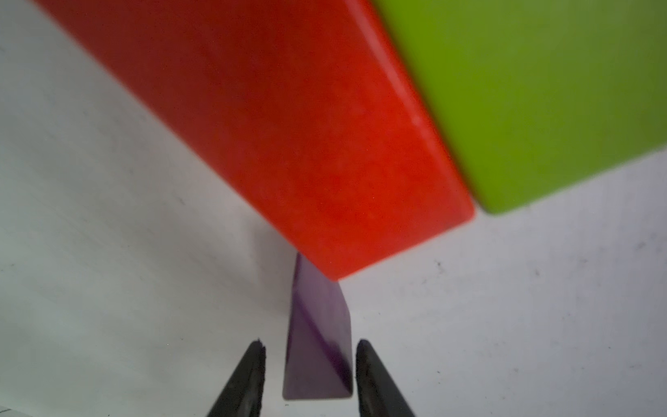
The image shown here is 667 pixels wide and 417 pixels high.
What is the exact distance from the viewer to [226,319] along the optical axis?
12.1 cm

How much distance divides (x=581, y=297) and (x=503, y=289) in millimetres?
27

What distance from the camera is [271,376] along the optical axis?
0.16 meters

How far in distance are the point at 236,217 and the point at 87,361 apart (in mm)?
165

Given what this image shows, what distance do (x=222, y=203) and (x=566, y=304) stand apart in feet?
0.41

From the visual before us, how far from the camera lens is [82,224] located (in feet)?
0.28

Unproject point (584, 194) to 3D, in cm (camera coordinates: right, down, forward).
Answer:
(6.5, -0.4, 7.7)

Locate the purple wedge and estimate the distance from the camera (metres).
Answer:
(318,313), 0.084 metres

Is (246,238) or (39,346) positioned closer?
(246,238)

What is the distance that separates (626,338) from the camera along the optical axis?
4.79 inches

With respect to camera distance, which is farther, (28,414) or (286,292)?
(28,414)

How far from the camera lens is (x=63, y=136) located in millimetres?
67

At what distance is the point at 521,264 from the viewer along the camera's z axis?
0.10 metres

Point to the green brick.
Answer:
[559,65]

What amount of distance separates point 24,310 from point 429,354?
7.73 inches

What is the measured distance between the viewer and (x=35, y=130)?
0.215 ft

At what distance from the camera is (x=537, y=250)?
0.09m

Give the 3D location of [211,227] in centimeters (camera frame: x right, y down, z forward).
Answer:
(-4.0, 0.6, 8.6)
